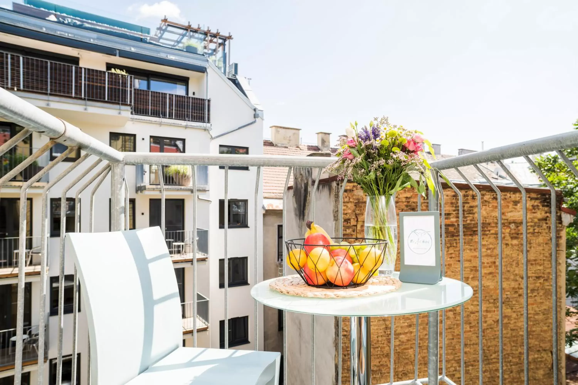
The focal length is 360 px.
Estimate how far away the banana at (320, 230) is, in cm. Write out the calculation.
Edges: (304, 234), (333, 242)
True span ~ 9.5 cm
Apparent span = sqrt((333 - 304)**2 + (242 - 234)**2) = 30 px
Depth = focal length * true span / apparent span = 360 * 9.5 / 30 = 114.0 cm
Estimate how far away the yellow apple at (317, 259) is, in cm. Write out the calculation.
Edges: (319, 246), (319, 272)
True span ~ 7.1 cm
Apparent span = 272 - 246 = 26 px
Depth = focal length * true span / apparent span = 360 * 7.1 / 26 = 98.3 cm
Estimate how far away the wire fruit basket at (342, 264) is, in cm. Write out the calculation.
Edges: (286, 253), (383, 260)
True span ~ 27.8 cm
Apparent span = sqrt((383 - 286)**2 + (260 - 253)**2) = 97 px
Depth = focal length * true span / apparent span = 360 * 27.8 / 97 = 103.2 cm
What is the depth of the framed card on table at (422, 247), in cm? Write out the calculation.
Edges: (420, 211), (420, 283)
True span ~ 24.2 cm
Apparent span = 283 - 211 = 72 px
Depth = focal length * true span / apparent span = 360 * 24.2 / 72 = 121.0 cm
